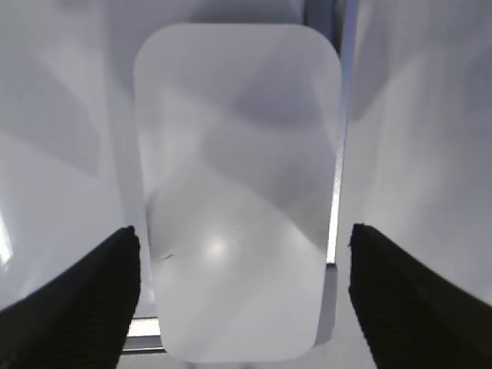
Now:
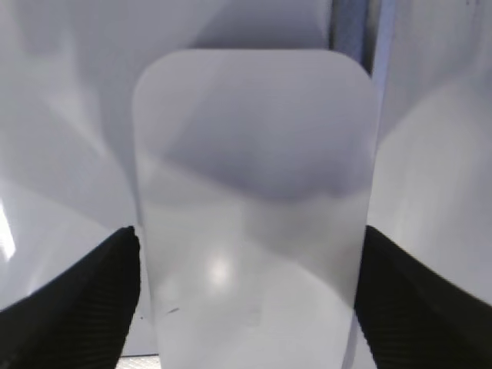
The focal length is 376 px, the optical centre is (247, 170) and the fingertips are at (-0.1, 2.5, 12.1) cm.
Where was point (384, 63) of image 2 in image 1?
[352, 40]
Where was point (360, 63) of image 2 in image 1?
[329, 39]
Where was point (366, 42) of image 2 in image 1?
[335, 22]
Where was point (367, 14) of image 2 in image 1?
[335, 1]
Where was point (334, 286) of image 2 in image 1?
[310, 233]
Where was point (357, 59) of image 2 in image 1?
[327, 37]
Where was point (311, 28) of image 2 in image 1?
[288, 9]
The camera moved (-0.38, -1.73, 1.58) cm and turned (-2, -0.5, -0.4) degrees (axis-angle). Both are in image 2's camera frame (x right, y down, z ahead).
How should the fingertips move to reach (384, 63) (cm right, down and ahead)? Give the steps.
In image 1: (352, 40)
Lens distortion: small
With the camera's turn undone = (352, 40) rotated by (2, 0.5, 0.4) degrees = (358, 26)
Parallax in y = 26 - 63 = -37 px
Pixels from centre = 26 - 170 = -144 px
Depth = (focal length * move down - pixels from centre * move ahead) / parallax = (376 * (-1.73) - (-144) * 1.58) / (-37) = (-650.48 - (-227.52)) / (-37) = -422.96 / (-37) = 11.4 cm
Right of the camera = (x - centre x) * depth / focal length = (384 - 247) * 11.4 / 376 = 4.2 cm
Down from the camera = (y - centre y) * depth / focal length = (63 - 170) * 11.4 / 376 = -3.2 cm
From the fingertips = (right, down, depth) - fingertips = (4.2, -3.2, 11.4) - (-0.1, 2.5, 12.1) = (4.3, -5.7, -0.7) cm
Between the fingers? no
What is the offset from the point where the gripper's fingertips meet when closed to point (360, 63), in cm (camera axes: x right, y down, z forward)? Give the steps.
In image 1: (329, 39)
Lens distortion: small
With the camera's turn undone = (329, 39) rotated by (2, 0.5, 0.4) degrees = (335, 24)
Parallax in y = 24 - 63 = -39 px
Pixels from centre = 24 - 170 = -146 px
Depth = (focal length * move down - pixels from centre * move ahead) / parallax = (376 * (-1.73) - (-146) * 1.58) / (-39) = (-650.48 - (-230.68)) / (-39) = -419.8 / (-39) = 10.8 cm
Right of the camera = (x - centre x) * depth / focal length = (360 - 247) * 10.8 / 376 = 3.2 cm
Down from the camera = (y - centre y) * depth / focal length = (63 - 170) * 10.8 / 376 = -3.1 cm
From the fingertips = (right, down, depth) - fingertips = (3.2, -3.1, 10.8) - (-0.1, 2.5, 12.1) = (3.3, -5.6, -1.3) cm
Between the fingers? no
